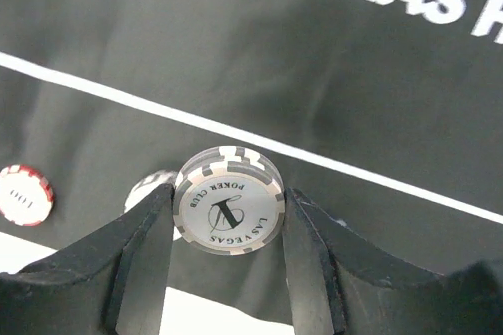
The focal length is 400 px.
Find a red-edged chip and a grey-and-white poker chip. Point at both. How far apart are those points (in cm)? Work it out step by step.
Red-edged chip: at (22, 193), depth: about 26.2 cm
Grey-and-white poker chip: at (229, 206), depth: about 13.9 cm
Offset in the image plane: about 14.2 cm
Depth offset = 26.2 - 13.9 = 12.3 cm
Total distance = sqrt(offset in the image plane^2 + depth offset^2) = sqrt(14.2^2 + 12.3^2) = 18.8 cm
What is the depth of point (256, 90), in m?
0.23
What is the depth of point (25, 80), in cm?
23.9
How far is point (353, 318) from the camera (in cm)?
6.4
